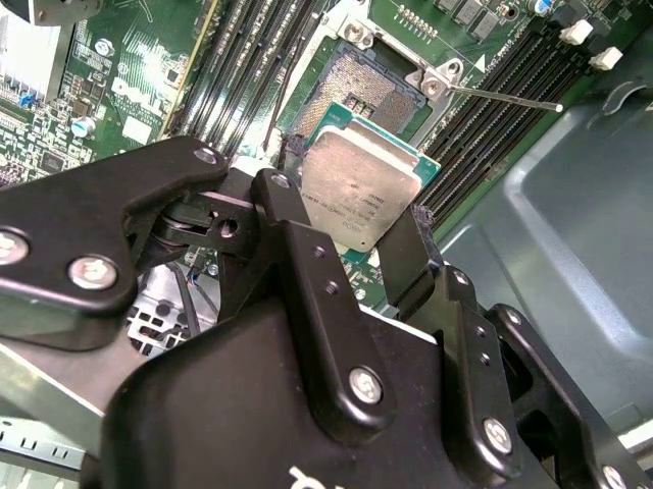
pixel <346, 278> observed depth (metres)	0.09
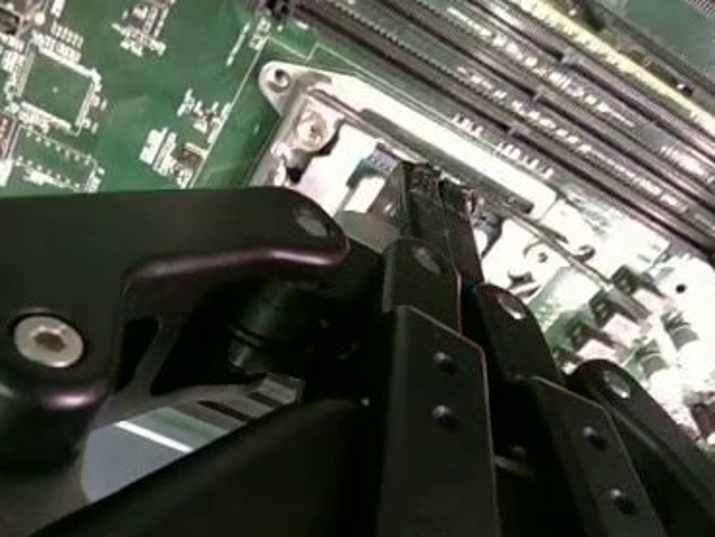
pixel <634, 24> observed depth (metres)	0.18
